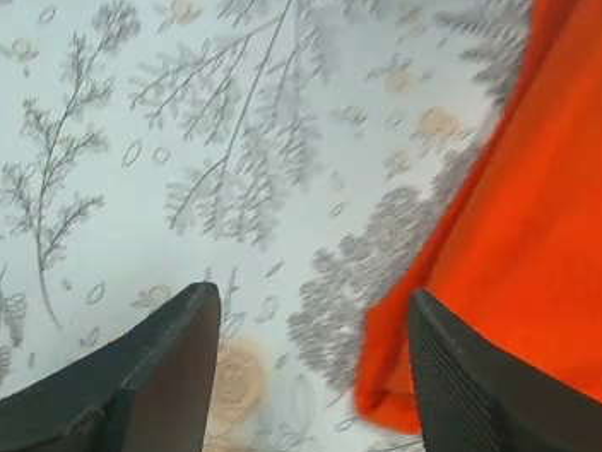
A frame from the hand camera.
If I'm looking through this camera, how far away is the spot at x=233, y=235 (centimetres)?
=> About 27.0 cm
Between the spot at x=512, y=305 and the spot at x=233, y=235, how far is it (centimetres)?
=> About 11.3 cm
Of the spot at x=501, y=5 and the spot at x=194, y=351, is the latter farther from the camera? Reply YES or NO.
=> NO
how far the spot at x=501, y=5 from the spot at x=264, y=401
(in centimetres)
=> About 20.8 cm
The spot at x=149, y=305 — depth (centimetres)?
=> About 26.0 cm
